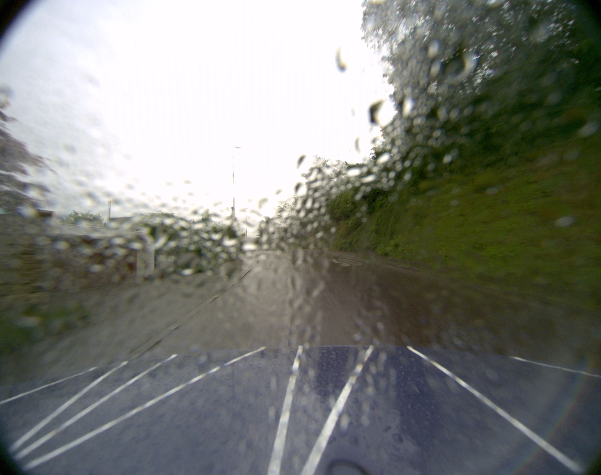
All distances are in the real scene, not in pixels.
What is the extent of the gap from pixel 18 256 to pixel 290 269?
9.23m

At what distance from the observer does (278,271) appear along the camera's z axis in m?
11.0

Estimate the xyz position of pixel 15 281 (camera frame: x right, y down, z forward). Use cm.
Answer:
(-444, 65, 328)

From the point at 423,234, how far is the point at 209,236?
12995 millimetres

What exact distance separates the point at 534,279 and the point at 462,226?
162 inches

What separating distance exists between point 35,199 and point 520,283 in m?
11.3

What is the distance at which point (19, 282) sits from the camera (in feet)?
10.9

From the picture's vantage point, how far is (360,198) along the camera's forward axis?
23619 millimetres

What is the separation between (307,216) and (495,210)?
34.1 meters

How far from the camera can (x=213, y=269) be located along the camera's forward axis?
1076cm

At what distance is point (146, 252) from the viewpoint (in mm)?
12968

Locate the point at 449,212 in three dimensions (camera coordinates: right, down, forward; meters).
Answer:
(7.22, -1.34, 10.32)

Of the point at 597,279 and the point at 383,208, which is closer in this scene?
the point at 597,279

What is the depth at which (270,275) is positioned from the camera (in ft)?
32.2

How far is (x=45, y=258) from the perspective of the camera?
361cm

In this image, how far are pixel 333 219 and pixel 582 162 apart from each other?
23973 mm

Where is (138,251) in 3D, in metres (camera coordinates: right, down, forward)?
(-10.03, 0.73, 12.97)

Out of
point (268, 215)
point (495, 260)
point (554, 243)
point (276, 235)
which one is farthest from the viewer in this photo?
point (268, 215)

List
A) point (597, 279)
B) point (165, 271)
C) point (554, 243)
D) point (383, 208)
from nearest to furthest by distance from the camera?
point (597, 279), point (554, 243), point (165, 271), point (383, 208)

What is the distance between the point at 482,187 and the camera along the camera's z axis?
360 inches

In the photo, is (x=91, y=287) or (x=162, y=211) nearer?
(x=91, y=287)

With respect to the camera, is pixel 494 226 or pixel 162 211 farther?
pixel 162 211

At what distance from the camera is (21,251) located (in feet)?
11.0
